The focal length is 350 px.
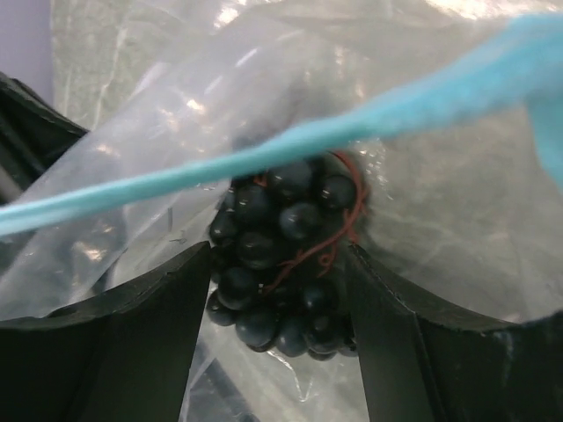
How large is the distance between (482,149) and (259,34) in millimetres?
120

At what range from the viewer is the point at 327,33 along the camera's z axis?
14.6 centimetres

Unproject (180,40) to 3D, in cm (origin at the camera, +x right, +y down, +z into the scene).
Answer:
(-6.9, -10.9, 22.2)

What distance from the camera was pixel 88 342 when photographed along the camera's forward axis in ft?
0.200

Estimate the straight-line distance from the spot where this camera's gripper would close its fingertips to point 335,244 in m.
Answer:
0.029

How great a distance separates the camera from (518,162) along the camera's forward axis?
10.8 cm

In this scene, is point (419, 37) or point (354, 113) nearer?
point (419, 37)

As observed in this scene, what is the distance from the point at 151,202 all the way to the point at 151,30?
0.156 m

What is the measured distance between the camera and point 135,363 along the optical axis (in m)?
0.079

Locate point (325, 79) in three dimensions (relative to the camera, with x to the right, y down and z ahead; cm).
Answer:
(1.7, -5.7, 15.1)

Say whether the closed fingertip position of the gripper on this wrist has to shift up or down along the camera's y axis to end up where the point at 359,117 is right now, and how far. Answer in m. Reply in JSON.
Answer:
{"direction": "up", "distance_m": 0.056}

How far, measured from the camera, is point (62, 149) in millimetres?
141

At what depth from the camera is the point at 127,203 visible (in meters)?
0.150

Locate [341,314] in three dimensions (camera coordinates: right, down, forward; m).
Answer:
(0.024, 0.048, 0.156)

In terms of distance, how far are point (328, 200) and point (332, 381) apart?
105 mm

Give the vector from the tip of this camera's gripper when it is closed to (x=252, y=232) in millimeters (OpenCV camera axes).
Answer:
(-11, -8, 10)

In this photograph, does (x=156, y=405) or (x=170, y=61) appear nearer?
(x=156, y=405)

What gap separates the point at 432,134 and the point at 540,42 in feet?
0.129

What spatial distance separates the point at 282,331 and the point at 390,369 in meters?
0.084

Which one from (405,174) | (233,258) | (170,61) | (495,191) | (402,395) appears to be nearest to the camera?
(402,395)

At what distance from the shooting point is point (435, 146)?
4.92 inches

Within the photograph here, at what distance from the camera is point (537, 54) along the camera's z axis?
0.326ft

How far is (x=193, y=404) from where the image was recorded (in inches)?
12.55

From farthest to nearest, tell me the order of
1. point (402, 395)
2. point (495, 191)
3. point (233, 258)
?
point (233, 258), point (495, 191), point (402, 395)

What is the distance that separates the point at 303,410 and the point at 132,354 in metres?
0.163

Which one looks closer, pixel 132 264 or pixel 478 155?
pixel 478 155

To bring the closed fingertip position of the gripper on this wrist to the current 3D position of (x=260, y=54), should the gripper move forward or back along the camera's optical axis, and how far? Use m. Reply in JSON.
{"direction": "forward", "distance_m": 0.025}
